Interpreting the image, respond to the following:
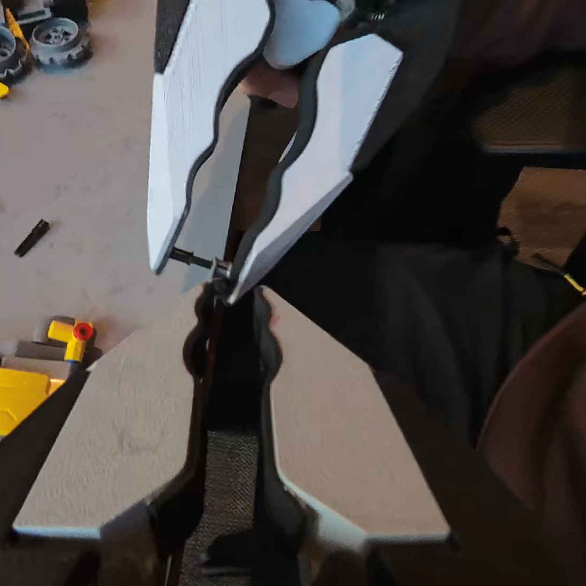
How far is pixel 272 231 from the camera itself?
0.501 feet

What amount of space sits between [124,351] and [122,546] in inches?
1.84

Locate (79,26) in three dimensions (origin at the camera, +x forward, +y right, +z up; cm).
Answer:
(30.8, -15.7, 19.0)

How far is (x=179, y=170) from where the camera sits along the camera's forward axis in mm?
143

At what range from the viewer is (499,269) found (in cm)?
34.3

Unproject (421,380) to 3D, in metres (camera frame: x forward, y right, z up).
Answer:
(0.295, 0.081, -0.060)

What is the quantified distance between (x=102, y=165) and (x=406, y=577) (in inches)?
9.97

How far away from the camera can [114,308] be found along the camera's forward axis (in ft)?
0.654

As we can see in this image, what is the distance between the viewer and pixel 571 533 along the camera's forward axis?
0.200m

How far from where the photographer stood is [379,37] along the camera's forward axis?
0.153m

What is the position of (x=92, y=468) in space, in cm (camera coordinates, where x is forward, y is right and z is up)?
(6.7, -3.5, -3.0)

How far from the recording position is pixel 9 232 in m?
0.215

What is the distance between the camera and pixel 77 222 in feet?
0.731

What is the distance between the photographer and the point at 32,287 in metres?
0.200
